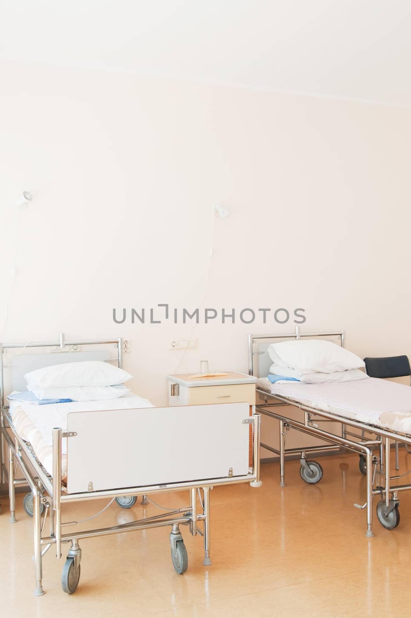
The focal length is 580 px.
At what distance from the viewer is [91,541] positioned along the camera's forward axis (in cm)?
321

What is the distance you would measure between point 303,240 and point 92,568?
121 inches

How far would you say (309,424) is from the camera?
3942mm

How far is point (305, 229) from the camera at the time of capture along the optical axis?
489 cm

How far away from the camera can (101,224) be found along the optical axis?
4.29 metres

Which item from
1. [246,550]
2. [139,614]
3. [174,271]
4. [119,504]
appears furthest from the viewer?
[174,271]

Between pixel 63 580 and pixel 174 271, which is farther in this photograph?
pixel 174 271

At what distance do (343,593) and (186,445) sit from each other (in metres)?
0.97

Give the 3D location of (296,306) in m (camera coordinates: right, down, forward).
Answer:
(0.76, -0.02, 4.85)

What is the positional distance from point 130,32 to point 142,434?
2.68 metres

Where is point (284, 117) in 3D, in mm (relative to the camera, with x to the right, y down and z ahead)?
(656, -1587, 4816)

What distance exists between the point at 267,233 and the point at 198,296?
2.62ft

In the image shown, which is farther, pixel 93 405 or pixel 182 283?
pixel 182 283

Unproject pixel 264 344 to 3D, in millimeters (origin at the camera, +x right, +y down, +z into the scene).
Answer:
(477, 291, 4676)

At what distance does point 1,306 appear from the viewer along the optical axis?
401 centimetres

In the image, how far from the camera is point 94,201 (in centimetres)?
427

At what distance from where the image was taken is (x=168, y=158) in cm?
447

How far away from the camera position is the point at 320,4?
11.2 ft

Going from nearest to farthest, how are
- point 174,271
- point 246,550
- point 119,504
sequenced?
point 246,550, point 119,504, point 174,271

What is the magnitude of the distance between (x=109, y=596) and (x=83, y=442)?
773mm

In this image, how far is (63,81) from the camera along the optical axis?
418 cm

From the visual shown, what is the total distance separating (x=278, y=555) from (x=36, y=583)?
1.20 meters

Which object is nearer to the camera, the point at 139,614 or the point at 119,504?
the point at 139,614
